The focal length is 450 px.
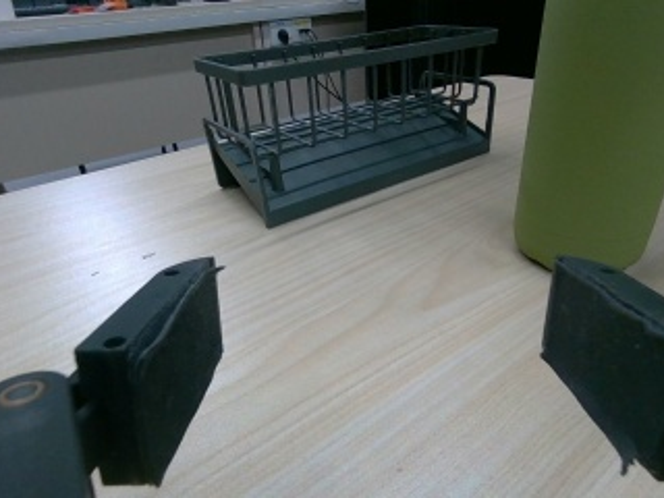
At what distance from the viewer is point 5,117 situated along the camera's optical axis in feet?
4.278

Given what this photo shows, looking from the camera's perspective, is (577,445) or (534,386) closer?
(577,445)

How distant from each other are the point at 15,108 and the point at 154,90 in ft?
1.273

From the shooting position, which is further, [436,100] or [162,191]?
[436,100]

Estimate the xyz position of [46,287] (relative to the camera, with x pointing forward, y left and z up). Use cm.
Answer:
(27.0, 16.8, -2.3)

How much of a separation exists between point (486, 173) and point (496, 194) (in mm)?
44

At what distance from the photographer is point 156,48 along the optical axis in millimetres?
1429

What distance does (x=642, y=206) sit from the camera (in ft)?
0.698

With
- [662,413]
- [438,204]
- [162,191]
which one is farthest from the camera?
[162,191]

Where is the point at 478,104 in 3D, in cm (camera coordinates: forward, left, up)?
(58.4, -19.3, 19.0)

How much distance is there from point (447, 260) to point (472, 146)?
0.580ft

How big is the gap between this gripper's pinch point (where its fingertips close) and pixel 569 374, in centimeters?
4.6

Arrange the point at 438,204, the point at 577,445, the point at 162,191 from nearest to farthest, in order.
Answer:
1. the point at 577,445
2. the point at 438,204
3. the point at 162,191

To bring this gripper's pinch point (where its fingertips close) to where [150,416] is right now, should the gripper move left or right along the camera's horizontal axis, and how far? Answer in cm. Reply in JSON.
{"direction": "left", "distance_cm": 4.1}

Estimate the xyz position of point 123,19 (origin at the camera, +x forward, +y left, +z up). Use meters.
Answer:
(1.328, 0.607, 0.669)

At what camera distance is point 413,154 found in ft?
1.234

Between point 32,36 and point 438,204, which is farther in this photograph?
point 32,36

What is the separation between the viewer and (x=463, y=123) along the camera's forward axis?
399mm

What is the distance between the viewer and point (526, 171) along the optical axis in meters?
0.239

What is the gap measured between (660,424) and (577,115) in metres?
0.172

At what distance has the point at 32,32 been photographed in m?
1.227

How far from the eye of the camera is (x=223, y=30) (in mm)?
1517

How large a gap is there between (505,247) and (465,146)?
153 millimetres

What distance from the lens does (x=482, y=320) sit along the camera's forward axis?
216mm

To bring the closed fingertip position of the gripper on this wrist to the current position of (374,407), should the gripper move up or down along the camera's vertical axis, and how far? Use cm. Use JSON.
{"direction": "down", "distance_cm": 5.5}

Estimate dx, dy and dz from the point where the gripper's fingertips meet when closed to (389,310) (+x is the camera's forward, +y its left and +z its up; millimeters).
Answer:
(115, -15, -23)

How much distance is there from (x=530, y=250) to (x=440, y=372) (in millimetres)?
102
